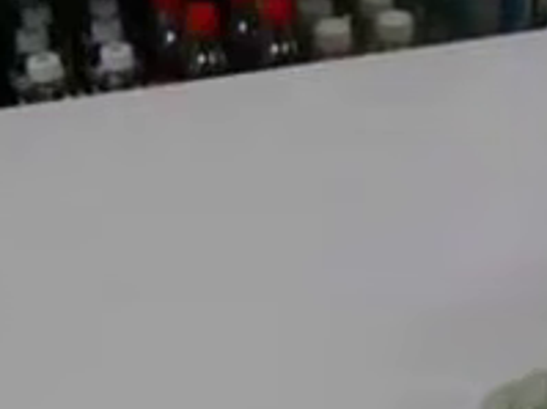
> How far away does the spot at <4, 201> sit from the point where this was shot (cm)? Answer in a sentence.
The image puts the spot at <4, 201> at a depth of 32.7 centimeters.
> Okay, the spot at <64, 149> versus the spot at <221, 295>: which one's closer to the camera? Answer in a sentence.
Of the spot at <64, 149> and the spot at <221, 295>, the shallower in depth is the spot at <221, 295>.
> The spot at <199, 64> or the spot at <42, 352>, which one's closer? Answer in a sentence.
The nearer to the camera, of the spot at <42, 352> and the spot at <199, 64>, is the spot at <42, 352>.
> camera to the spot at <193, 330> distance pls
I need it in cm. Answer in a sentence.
From the viewpoint of this photo, the spot at <193, 330> is 26.7 centimeters away.
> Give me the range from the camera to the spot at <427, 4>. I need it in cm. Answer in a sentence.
The distance from the camera to the spot at <427, 4> comes out to 100.4 centimeters.
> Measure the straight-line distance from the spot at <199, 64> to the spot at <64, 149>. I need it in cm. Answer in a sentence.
The segment joining the spot at <199, 64> and the spot at <64, 149> has a length of 59.5 centimeters.
